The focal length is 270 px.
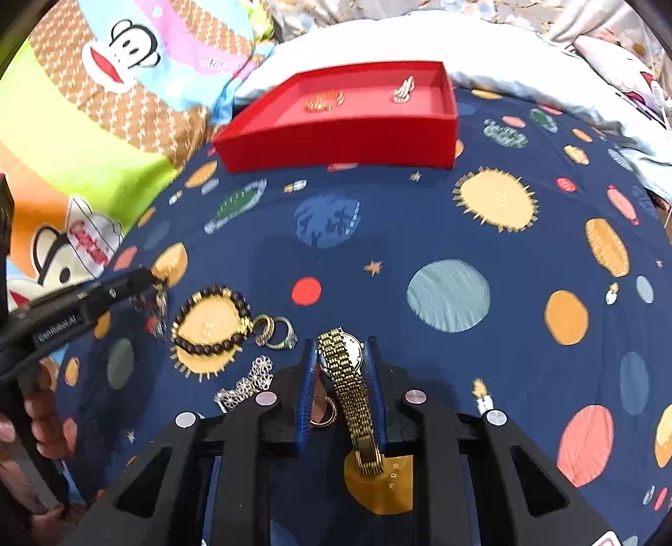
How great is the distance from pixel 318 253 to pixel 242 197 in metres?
0.117

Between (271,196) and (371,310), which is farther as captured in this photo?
(271,196)

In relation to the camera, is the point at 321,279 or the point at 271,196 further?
the point at 271,196

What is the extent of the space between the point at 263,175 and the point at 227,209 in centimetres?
5.2

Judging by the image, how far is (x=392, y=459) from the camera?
0.342 ft

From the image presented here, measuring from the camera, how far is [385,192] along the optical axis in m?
0.201

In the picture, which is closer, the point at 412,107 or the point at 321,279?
the point at 321,279

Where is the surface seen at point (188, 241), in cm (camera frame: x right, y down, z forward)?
(-14.2, -3.1, 22.9)

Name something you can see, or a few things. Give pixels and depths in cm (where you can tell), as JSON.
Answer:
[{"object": "dark bead bracelet", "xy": [210, 322]}, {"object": "silver chain", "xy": [247, 384]}, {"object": "gold watch", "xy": [346, 371], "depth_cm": 11.7}, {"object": "gold ring", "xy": [325, 417]}]

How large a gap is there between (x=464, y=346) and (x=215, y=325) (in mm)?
158

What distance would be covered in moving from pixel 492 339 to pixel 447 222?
0.086 m

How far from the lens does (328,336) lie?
0.418 ft

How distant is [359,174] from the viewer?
0.220 m

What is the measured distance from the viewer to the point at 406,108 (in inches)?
11.24

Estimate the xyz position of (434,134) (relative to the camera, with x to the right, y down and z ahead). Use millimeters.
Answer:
(75, -108, 178)

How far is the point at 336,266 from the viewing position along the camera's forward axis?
0.571 ft

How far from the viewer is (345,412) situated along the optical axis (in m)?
0.111

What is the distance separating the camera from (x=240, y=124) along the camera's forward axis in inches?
10.79
